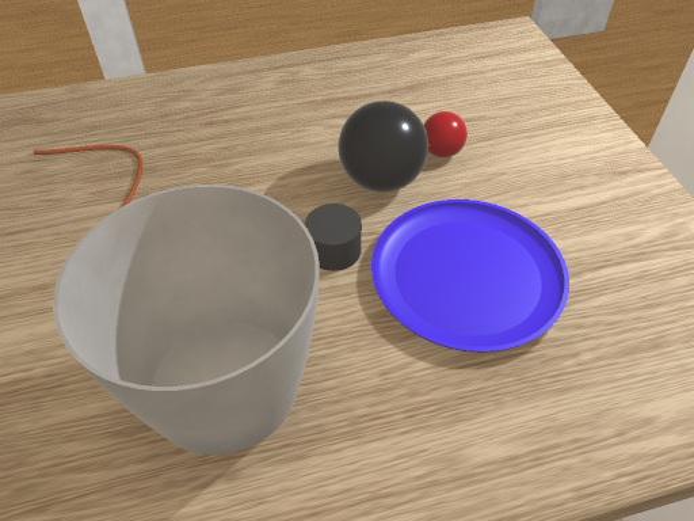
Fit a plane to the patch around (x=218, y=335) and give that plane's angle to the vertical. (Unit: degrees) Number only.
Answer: 90
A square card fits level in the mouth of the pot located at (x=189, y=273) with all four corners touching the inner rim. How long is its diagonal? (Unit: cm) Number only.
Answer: 13
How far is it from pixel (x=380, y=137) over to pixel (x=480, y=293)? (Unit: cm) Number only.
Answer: 14
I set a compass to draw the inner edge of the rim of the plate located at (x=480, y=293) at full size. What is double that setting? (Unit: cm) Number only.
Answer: 14
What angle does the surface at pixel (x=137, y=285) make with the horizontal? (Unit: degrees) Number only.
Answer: 80
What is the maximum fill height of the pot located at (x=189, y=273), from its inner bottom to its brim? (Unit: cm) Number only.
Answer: 11
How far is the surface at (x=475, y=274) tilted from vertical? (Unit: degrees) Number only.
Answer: 90
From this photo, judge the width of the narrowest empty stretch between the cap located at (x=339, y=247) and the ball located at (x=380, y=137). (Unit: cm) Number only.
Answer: 3
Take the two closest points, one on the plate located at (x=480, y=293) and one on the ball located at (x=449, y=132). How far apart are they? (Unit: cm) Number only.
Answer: 5
